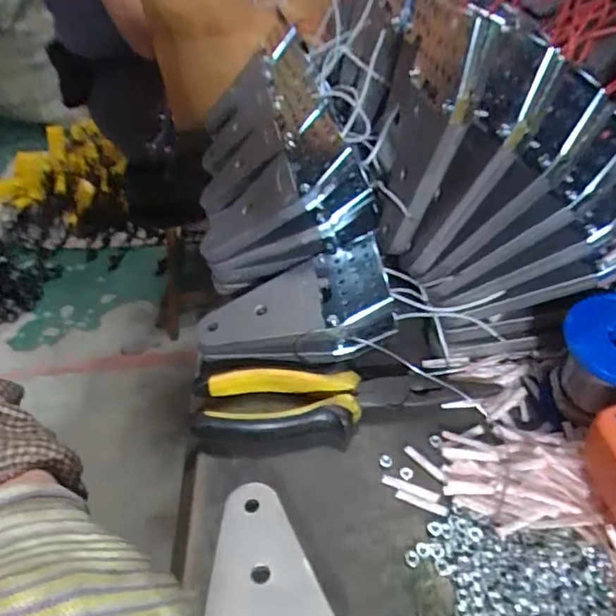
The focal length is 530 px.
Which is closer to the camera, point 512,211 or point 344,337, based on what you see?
point 512,211

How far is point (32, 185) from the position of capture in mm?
2264

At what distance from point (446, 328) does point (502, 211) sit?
3.69 inches

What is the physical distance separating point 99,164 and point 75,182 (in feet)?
0.700

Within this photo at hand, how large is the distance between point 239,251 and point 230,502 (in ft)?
0.584

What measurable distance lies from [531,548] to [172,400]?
1149mm

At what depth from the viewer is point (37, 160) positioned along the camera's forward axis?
241.2 centimetres

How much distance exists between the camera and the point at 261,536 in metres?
0.265

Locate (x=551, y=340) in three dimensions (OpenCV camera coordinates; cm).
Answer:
(15.2, 2.1, 33.4)

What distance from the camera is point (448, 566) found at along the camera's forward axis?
26.4cm

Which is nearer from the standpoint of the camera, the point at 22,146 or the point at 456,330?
the point at 456,330

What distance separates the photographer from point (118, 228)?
2042mm

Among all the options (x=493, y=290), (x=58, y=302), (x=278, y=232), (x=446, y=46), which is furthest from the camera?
(x=58, y=302)

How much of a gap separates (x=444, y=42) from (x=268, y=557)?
25.8 centimetres

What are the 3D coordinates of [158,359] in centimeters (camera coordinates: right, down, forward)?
(-41.9, 14.5, 149.2)

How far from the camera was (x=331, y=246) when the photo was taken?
37.2cm

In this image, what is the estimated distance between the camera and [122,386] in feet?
4.481

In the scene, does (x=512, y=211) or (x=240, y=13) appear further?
(x=240, y=13)

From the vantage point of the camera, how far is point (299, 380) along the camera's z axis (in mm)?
331

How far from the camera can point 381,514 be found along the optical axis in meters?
0.288

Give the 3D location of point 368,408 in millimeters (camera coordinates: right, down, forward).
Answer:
(37, 61, 323)

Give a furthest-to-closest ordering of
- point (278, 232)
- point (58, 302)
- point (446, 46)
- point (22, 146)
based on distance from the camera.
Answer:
point (22, 146) → point (58, 302) → point (278, 232) → point (446, 46)

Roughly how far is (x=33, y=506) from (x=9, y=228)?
2154mm
